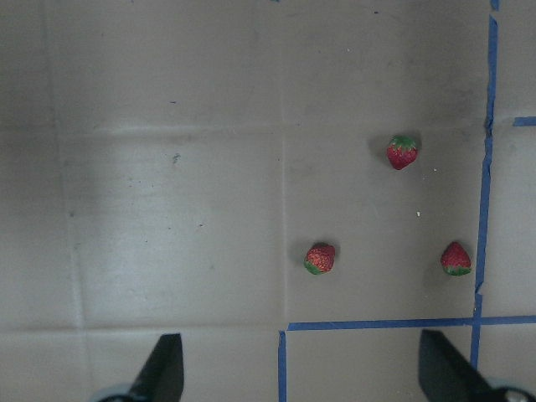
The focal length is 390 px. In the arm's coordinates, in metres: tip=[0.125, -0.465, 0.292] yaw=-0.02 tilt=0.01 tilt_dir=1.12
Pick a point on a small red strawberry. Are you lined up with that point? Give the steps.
Small red strawberry: pixel (321, 255)
Where the gripper would land: (281, 230)
Error right in the picture ≈ 0.041 m
Error up in the picture ≈ -0.023 m
Picture right, in the arm's axes = (cos(yaw), sin(yaw)) = (cos(-0.02), sin(-0.02)) = (1.000, -0.020)
Picture up, in the arm's axes = (-sin(yaw), cos(yaw)) = (0.020, 1.000)
Move = error right · picture right + error up · picture up = 0.041 · (1.000, -0.020) + (-0.023) · (0.020, 1.000) = (0.041, -0.024) m
Goal = tip + move = (0.125, -0.465) + (0.041, -0.024) = (0.166, -0.489) m
Distance to move = √(0.041² + (-0.024)²) = 0.048 m
Lined up (within 0.02 m)? 0.048 ≥ 0.02, so no
